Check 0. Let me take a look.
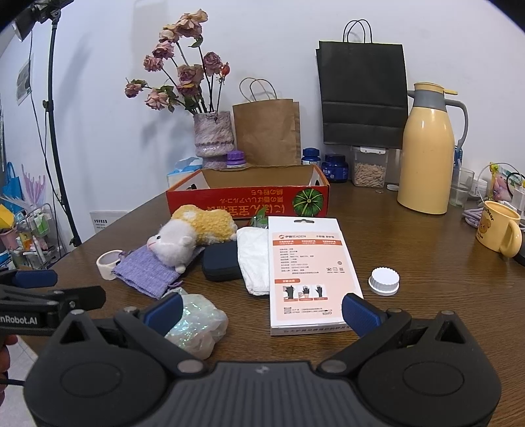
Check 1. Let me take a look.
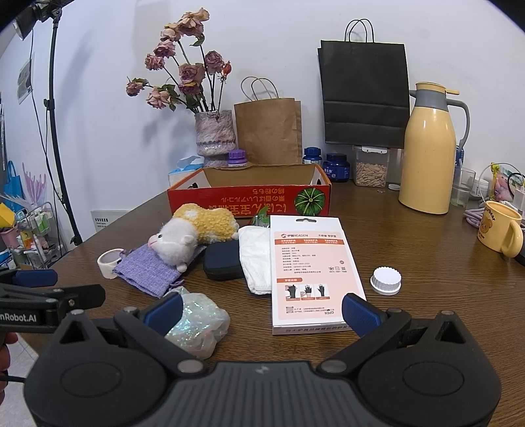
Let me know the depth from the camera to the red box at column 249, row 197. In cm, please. 46.0cm.
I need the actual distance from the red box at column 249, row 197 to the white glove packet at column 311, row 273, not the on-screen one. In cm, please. 24.9cm.
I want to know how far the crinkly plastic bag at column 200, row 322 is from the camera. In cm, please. 18.4cm.
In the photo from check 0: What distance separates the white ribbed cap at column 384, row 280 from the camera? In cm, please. 26.4cm.
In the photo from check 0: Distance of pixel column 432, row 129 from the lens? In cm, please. 40.7cm.
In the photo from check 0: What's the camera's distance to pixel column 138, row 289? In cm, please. 28.8cm.
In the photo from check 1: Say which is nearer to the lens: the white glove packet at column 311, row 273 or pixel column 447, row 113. The white glove packet at column 311, row 273.
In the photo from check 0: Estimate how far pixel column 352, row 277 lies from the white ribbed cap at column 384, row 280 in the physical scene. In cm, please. 5.2cm.
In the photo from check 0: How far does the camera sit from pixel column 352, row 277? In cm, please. 24.9cm.
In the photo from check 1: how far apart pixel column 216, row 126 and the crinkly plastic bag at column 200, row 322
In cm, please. 66.6cm.
